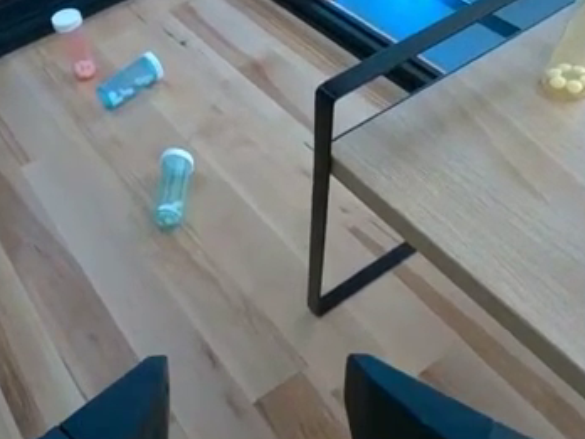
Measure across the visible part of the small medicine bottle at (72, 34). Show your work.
Actual size ≈ 6.3 cm
Opposite edges: (62, 11), (91, 76)
Size in pixels = √((91 − 62)² + (76 − 11)²) = 71 px
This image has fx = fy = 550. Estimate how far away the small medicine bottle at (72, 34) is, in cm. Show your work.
Depth = focal length × actual size / size in pixels = 550 × 6.3 / 71 = 48.8 cm
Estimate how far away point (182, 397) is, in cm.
34.5
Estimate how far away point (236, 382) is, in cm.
34.8
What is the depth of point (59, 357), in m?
0.371
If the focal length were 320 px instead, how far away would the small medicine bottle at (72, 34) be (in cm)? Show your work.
Depth = focal length × actual size / size in pixels = 320 × 6.3 / 71 = 28.4 cm
